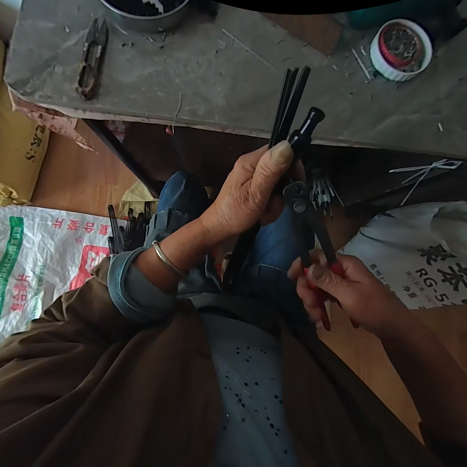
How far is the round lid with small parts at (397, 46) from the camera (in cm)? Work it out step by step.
Opposite edges: (401, 18), (401, 81)
True size across the line of sight ≈ 9.7 cm
Size in the image = 81 - 18 = 63 px
Focal length ≈ 230 px
Distance from the camera = focal length * true size / size in the image = 230 * 9.7 / 63 = 35.4 cm
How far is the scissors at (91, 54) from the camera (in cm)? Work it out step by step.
Opposite edges: (103, 19), (87, 100)
True size across the line of sight ≈ 11.2 cm
Size in the image = sqrt((103 - 87)^2 + (100 - 19)^2) = 83 px
Distance from the camera = focal length * true size / size in the image = 230 * 11.2 / 83 = 31.0 cm
